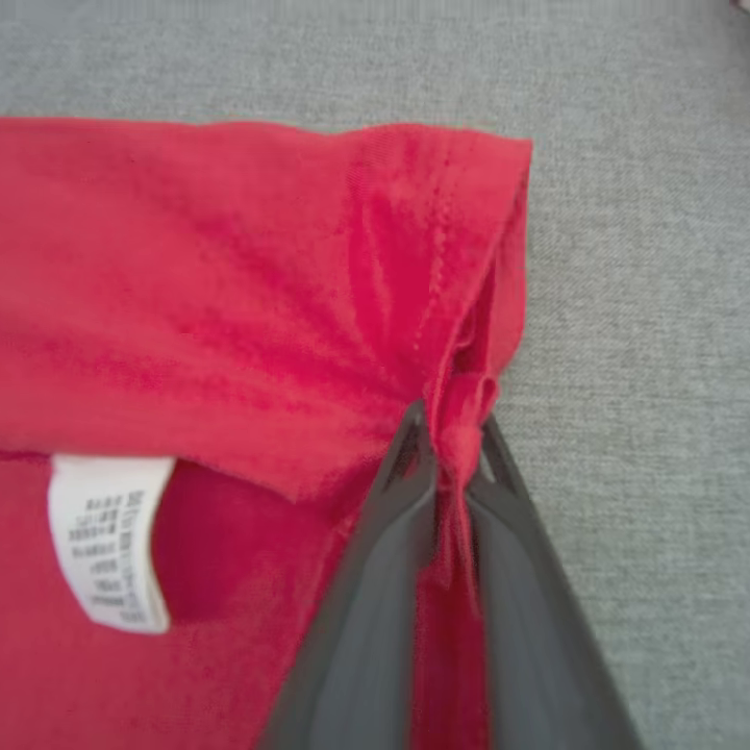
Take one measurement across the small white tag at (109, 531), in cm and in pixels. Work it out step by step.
True size ≈ 3.0 cm
Edges: (106, 624), (112, 457)
Size in the image = √((112 − 106)² + (624 − 457)²) = 167 px
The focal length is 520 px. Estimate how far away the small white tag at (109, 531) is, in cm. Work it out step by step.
Depth = focal length × true size / size in the image = 520 × 3.0 / 167 = 9.3 cm
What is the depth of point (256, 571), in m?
0.095
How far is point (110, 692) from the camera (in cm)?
8.8
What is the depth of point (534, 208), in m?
0.129
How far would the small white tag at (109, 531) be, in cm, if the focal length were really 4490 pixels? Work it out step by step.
Depth = focal length × true size / size in the image = 4490 × 3.0 / 167 = 80.7 cm
